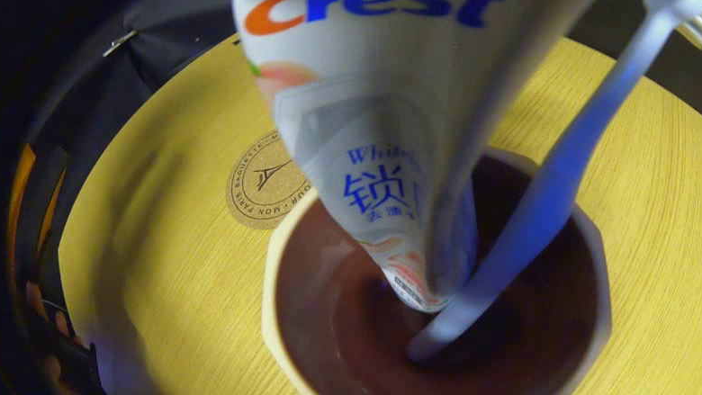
Query: How far is the surface at (x=272, y=201) from me, looking through this camera?
a. 0.313 metres b. 0.196 metres
Result: b
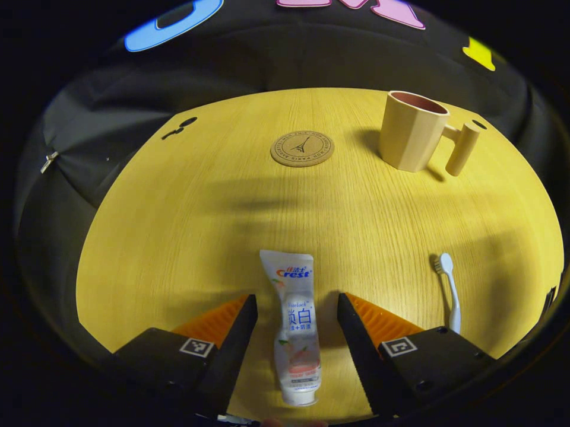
Query: How far is the surface at (x=262, y=98) from me, looking through this camera?
a. 2.570 metres b. 1.404 metres c. 0.767 metres d. 0.419 metres
Result: d
